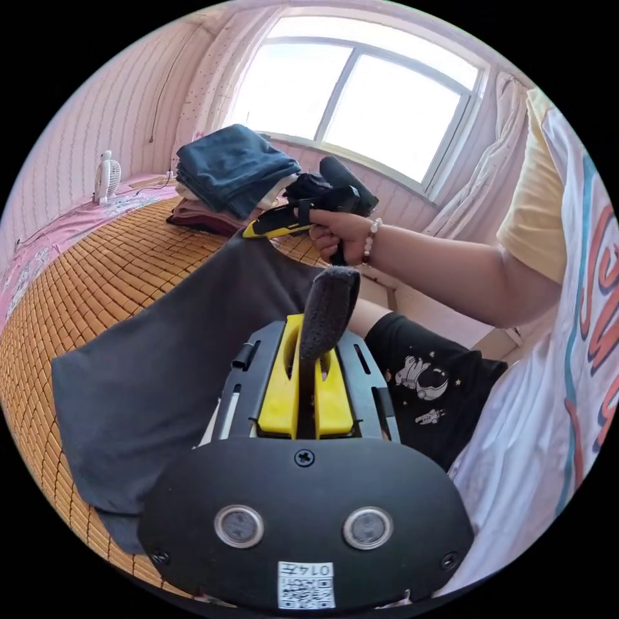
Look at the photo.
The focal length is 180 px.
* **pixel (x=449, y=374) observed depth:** 20.4 cm
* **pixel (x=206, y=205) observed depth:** 41.3 cm
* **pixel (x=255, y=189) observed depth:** 42.9 cm
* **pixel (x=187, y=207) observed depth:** 40.4 cm
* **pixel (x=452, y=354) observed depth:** 23.0 cm
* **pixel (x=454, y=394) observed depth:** 18.2 cm
